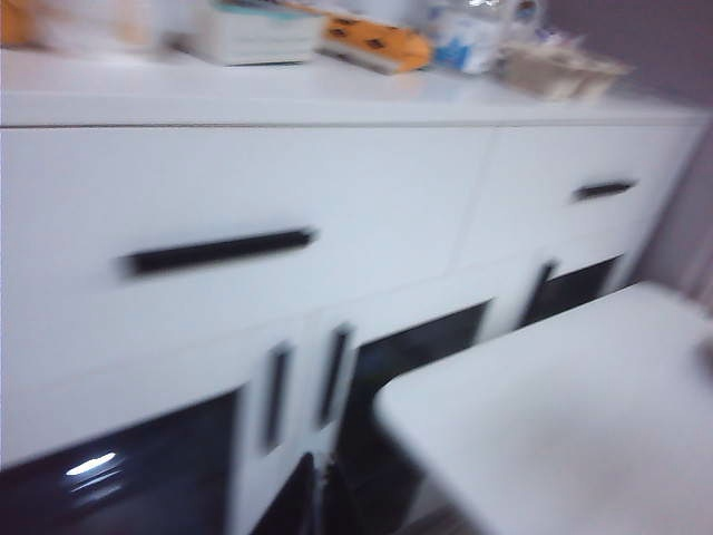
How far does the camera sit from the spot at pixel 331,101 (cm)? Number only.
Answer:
38
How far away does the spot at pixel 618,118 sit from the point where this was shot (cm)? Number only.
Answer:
65
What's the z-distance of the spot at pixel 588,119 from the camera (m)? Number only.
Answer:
0.61
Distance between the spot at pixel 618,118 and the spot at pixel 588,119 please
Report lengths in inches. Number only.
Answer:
3
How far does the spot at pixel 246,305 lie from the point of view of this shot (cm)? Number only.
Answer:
44
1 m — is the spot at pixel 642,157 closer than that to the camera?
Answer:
yes
